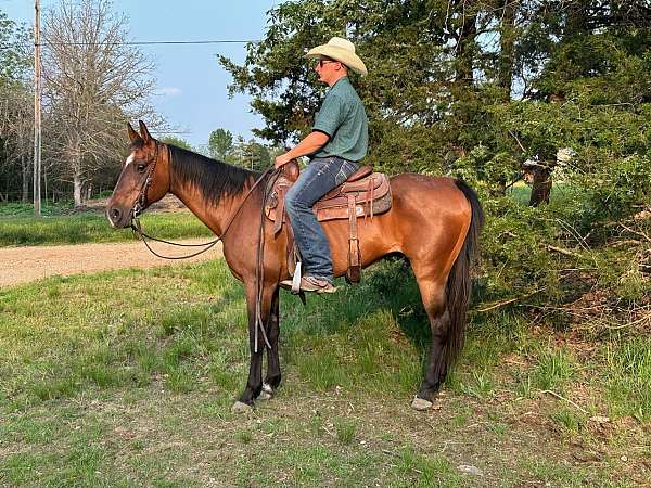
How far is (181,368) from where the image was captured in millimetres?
4945

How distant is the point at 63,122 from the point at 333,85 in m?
25.5

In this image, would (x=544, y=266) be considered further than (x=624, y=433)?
Yes

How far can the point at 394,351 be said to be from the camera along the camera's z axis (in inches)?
199

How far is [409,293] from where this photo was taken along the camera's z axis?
6.01 m

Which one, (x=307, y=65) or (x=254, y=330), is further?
(x=307, y=65)

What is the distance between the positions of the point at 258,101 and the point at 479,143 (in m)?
3.41

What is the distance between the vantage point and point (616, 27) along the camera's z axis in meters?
5.23

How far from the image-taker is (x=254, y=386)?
4223mm

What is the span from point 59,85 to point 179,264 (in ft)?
59.1

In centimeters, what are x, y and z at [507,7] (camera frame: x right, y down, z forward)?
(189, -247, 553)

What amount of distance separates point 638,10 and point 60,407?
6.35m

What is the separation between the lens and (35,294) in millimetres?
8109

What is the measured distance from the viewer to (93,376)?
15.5ft

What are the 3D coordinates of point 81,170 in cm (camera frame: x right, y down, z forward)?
(-1230, -370, 2678)

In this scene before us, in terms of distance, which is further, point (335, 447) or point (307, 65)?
point (307, 65)

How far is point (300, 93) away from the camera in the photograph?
708 cm

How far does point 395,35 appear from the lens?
607cm

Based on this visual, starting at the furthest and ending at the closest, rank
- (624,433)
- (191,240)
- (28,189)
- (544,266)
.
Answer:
1. (28,189)
2. (191,240)
3. (544,266)
4. (624,433)

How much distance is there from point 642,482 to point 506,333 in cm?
204

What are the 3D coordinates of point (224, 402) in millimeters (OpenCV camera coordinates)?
(-806, 1263, 4215)

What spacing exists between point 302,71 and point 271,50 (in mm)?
470

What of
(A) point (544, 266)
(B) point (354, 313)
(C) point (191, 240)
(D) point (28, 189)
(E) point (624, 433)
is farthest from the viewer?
(D) point (28, 189)
